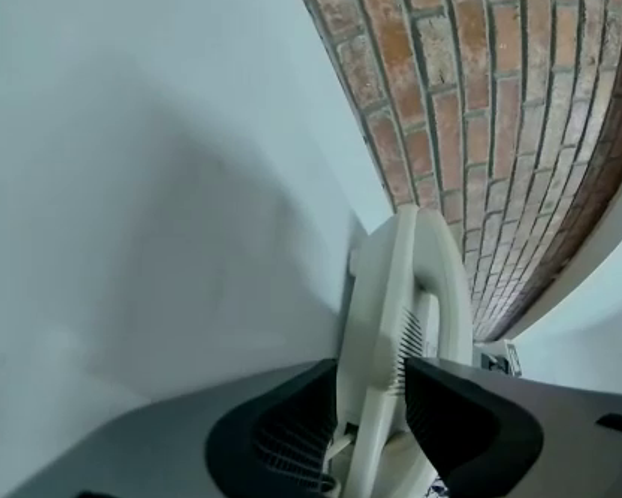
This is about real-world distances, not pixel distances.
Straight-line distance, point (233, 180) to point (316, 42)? Around 10.7 inches.
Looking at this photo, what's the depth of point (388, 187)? Around 18.0 inches.
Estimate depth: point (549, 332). Around 38.9 inches.
